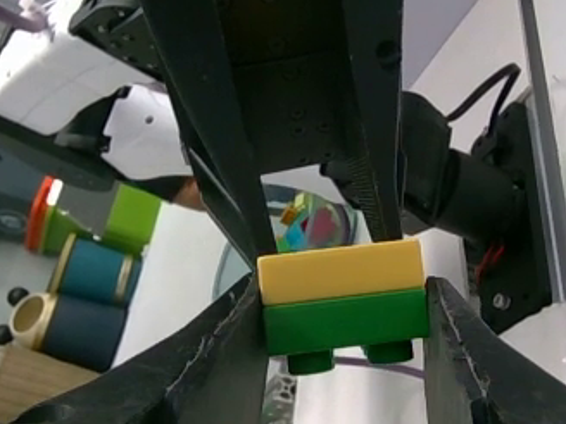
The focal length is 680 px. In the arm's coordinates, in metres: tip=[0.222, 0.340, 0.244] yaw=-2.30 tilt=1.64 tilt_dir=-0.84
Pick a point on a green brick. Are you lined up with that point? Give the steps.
Green brick: pixel (345, 323)
Spot straight below the gripper: right of the image
Gap right in the image ≈ 0.008 m, after correcting for the viewing angle (in raw pixels, the point is left of the landing spot)
Gap up in the image ≈ -0.017 m
Image right, in the arm's axes = (cos(yaw), sin(yaw)) = (cos(-2.30), sin(-2.30)) = (-0.666, -0.746)
Image up, in the arm's axes = (-sin(yaw), cos(yaw)) = (0.746, -0.666)
Move = gap right * image right + gap up * image up = 0.008 * (-0.666, -0.746) + (-0.017) * (0.746, -0.666) = (-0.018, 0.005) m
New position = tip + move = (0.222, 0.340) + (-0.018, 0.005) = (0.204, 0.345) m
Length of the move = sqrt((-0.018)^2 + 0.005^2) = 0.019 m
Lined up (within 0.02 m)? 0.019 < 0.02, so yes
